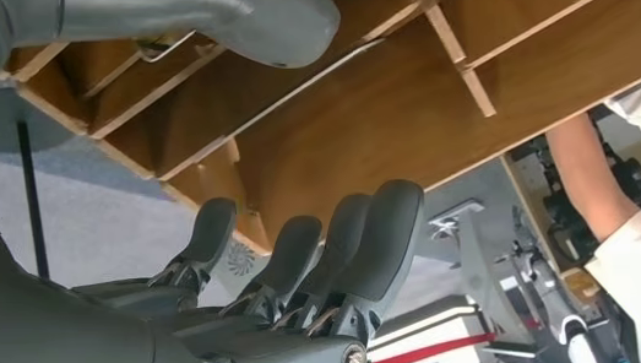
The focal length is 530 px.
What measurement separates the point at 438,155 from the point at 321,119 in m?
0.050

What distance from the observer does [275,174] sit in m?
0.216

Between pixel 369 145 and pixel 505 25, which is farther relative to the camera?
pixel 369 145

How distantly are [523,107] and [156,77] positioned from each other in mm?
119

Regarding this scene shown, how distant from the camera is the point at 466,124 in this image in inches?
7.34

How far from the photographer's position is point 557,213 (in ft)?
6.712

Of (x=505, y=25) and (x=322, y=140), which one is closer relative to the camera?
(x=505, y=25)

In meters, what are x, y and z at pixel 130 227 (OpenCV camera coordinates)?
(-0.729, 0.179, 2.019)

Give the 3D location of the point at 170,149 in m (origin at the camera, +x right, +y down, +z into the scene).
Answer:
(-0.050, -0.010, 0.177)

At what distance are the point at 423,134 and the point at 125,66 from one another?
10.2cm

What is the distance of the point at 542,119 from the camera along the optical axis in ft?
0.578

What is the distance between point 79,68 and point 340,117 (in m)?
0.094

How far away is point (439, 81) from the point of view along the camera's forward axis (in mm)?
195

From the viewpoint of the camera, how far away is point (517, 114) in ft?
0.589

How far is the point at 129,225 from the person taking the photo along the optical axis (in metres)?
1.993

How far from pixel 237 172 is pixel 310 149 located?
0.034 metres

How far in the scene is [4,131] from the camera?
4.490 ft

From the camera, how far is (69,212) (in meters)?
1.804

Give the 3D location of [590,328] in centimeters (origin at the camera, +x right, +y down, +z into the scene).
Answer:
(97.4, 52.9, 185.5)

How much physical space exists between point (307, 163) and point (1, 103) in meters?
1.346
